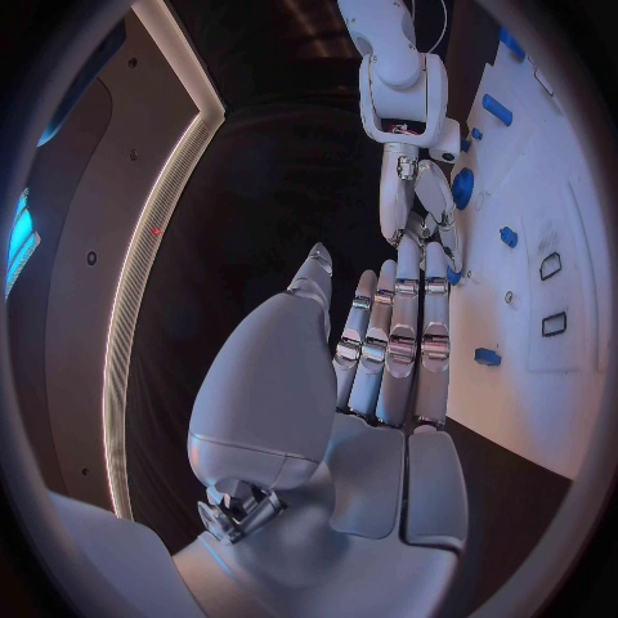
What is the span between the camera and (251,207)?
761mm

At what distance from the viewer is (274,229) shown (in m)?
0.712

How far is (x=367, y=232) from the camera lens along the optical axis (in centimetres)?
62.7

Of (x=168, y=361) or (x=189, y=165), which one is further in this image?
(x=189, y=165)

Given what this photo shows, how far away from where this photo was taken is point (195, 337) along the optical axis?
720mm

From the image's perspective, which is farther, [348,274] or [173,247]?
[173,247]

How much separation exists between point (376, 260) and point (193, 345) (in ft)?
2.801

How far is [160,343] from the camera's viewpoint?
768mm

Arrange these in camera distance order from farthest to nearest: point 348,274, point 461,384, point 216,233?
1. point 216,233
2. point 348,274
3. point 461,384

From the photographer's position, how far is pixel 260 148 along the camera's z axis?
0.831 m

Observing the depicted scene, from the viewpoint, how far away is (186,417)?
668 millimetres

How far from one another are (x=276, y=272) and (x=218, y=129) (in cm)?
128.2

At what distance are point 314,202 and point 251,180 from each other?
0.388m

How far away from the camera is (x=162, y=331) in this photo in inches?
30.53

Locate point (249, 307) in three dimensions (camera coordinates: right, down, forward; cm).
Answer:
(-25.3, -1.1, 68.0)

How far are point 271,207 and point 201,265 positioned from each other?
42.3 cm

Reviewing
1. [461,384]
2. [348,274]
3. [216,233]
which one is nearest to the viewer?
[461,384]

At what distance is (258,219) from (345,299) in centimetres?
49.3

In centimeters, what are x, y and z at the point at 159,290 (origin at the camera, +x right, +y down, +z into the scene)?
(-94.4, -9.9, 83.4)

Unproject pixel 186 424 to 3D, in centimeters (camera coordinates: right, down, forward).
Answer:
(-62.0, 45.1, 66.1)

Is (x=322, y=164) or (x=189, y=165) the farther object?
(x=189, y=165)

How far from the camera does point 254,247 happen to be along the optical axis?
0.720 metres

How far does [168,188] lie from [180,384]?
1.041 m
